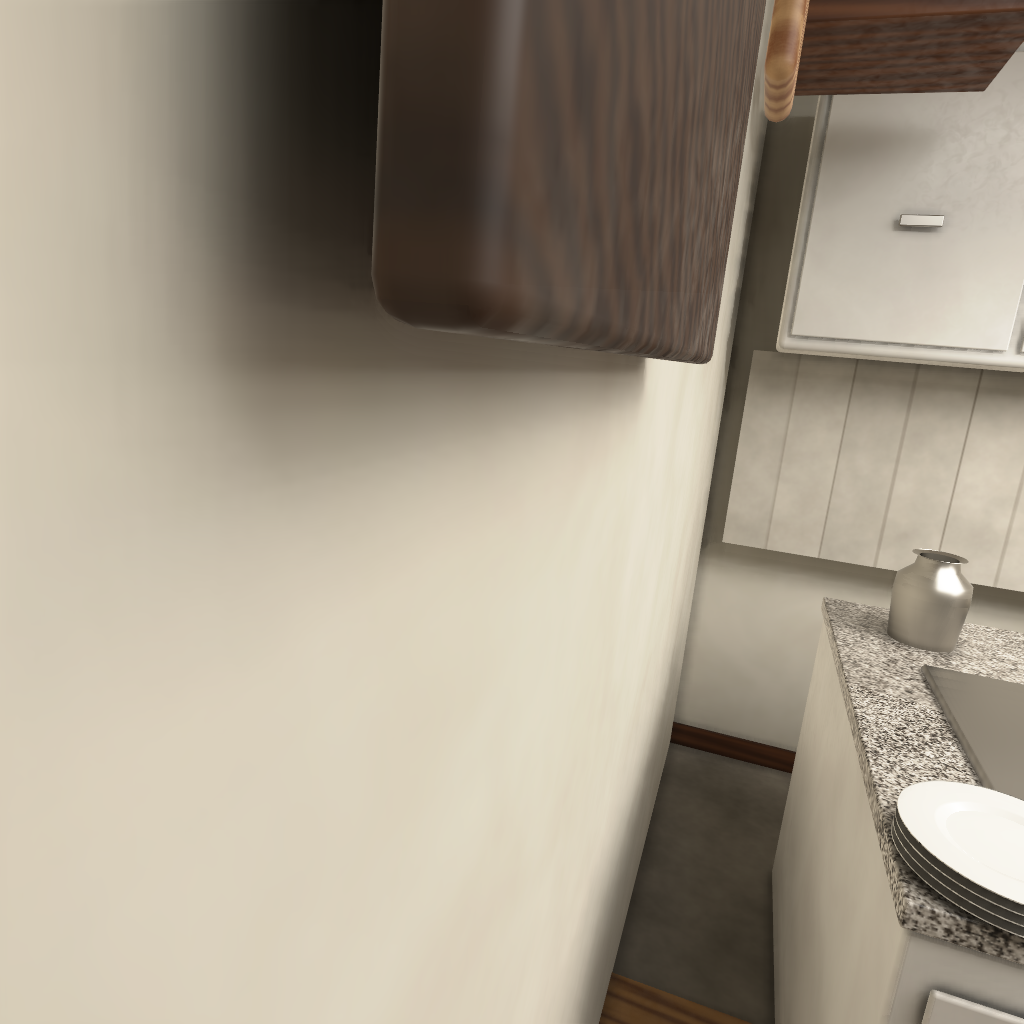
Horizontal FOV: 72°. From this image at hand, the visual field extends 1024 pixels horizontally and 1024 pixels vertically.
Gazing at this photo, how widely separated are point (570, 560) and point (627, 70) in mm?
395

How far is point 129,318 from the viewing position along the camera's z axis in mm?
141

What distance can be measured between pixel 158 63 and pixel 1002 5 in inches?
66.55

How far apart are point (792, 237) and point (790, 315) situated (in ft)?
2.004

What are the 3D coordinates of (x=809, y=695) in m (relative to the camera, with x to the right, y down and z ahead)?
(0.873, 0.539, 2.050)

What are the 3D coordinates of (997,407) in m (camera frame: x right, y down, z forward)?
(1.533, -0.330, 2.205)

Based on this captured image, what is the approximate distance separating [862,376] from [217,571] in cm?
251.3

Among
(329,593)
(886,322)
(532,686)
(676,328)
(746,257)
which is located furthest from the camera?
(746,257)

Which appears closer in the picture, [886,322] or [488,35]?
[488,35]

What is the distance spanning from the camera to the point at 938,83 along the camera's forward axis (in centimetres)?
158.6

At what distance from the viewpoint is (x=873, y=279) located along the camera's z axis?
1929 millimetres

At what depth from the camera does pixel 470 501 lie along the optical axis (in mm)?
334

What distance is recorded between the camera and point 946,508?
2.304 meters

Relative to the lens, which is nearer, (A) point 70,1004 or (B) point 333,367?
(A) point 70,1004

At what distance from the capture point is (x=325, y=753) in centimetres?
24.2

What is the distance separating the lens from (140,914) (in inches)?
6.70

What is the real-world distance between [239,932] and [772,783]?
2.889 meters

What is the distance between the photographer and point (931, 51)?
1.439m

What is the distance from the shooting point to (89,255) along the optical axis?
13.0cm

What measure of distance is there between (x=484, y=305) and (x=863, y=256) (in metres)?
2.142

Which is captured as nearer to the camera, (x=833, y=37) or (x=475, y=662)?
(x=475, y=662)

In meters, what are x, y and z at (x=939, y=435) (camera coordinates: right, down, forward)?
(1.391, -0.249, 2.272)

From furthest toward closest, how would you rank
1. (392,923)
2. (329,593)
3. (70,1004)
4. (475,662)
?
(475,662)
(392,923)
(329,593)
(70,1004)
